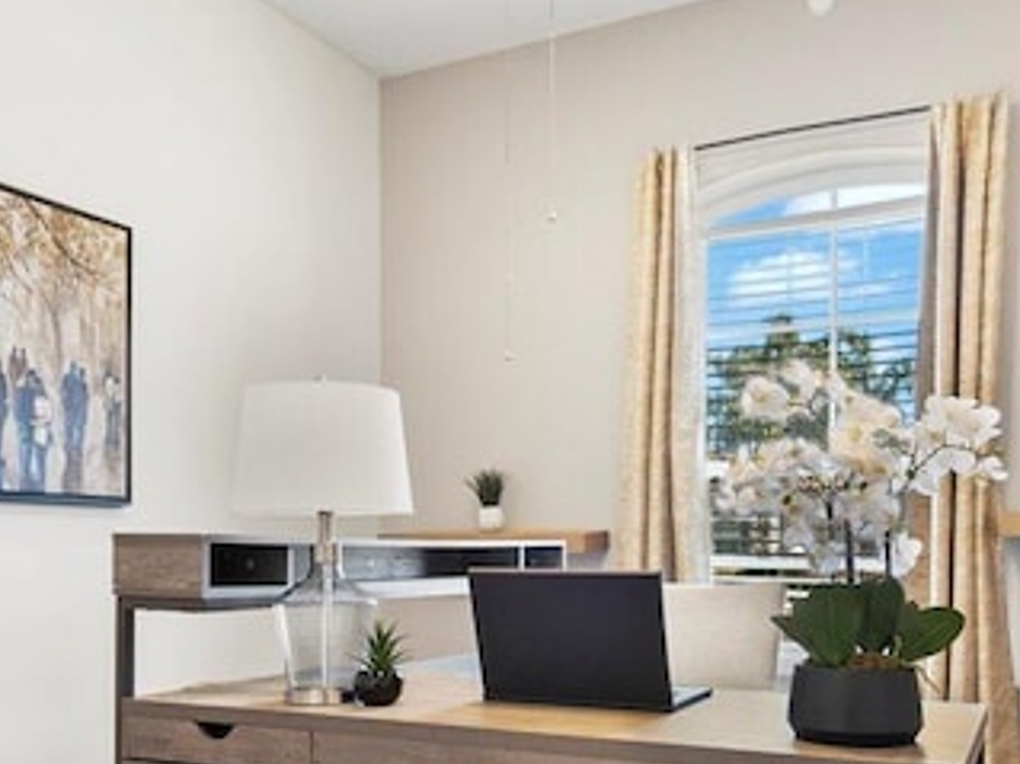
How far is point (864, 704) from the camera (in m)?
1.530
